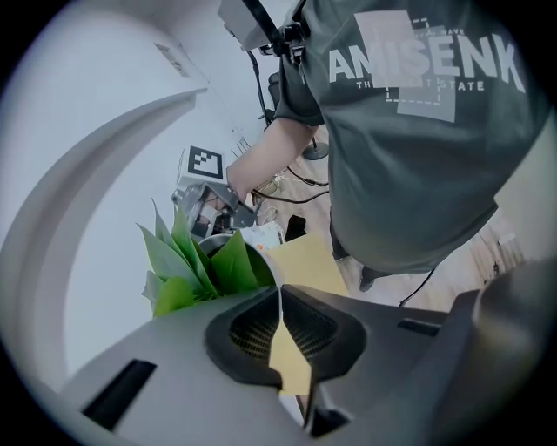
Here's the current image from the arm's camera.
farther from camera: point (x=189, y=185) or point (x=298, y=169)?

Point (x=298, y=169), by depth.

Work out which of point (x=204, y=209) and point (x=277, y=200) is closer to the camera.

Point (x=204, y=209) is closest.

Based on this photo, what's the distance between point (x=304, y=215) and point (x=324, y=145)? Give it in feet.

~3.7 ft

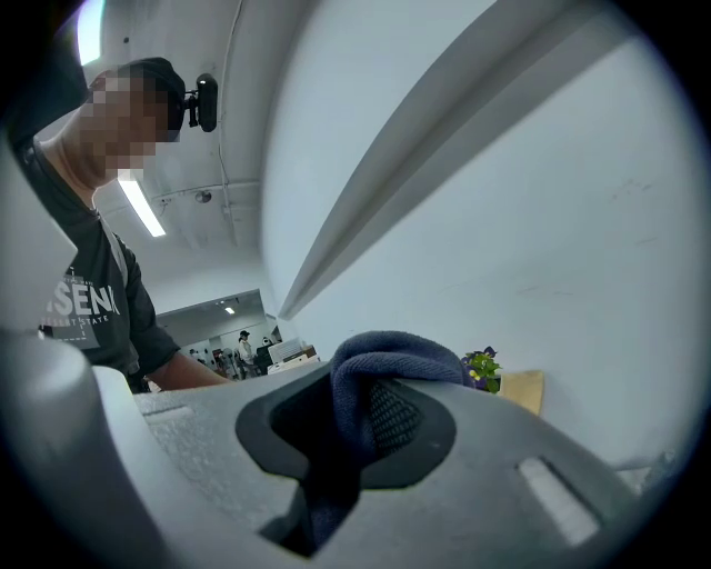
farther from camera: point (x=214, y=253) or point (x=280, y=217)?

Point (x=214, y=253), by depth.

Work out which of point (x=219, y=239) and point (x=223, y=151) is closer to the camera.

Point (x=223, y=151) is closest.

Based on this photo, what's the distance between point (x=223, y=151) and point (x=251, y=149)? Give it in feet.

~1.0 ft

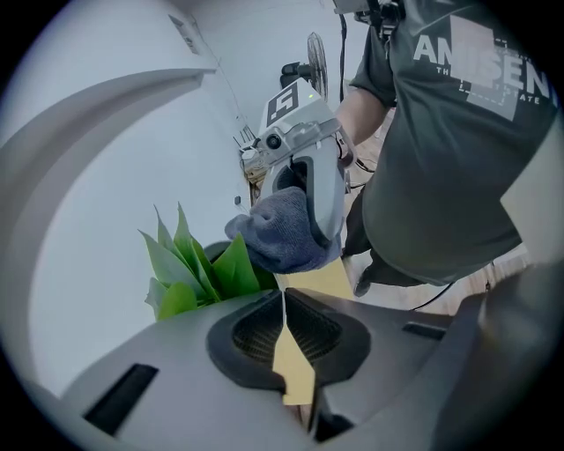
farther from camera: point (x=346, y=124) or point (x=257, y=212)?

Point (x=346, y=124), by depth.

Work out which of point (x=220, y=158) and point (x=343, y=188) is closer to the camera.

Point (x=343, y=188) is closest.

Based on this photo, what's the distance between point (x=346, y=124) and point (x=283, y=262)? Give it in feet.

~0.9 ft

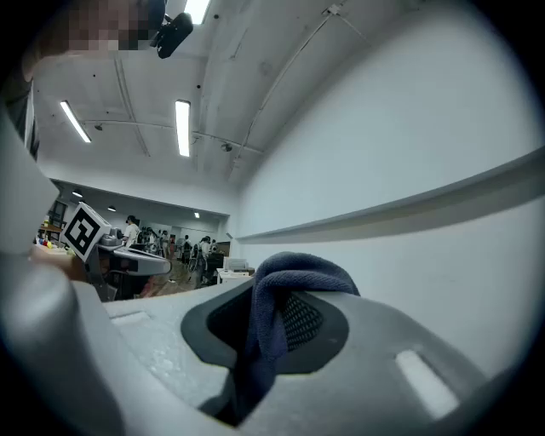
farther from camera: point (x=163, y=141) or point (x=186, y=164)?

Point (x=186, y=164), by depth.

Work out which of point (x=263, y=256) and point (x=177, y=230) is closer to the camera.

Point (x=263, y=256) is closest.

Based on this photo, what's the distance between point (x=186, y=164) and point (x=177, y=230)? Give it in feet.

~8.7 ft

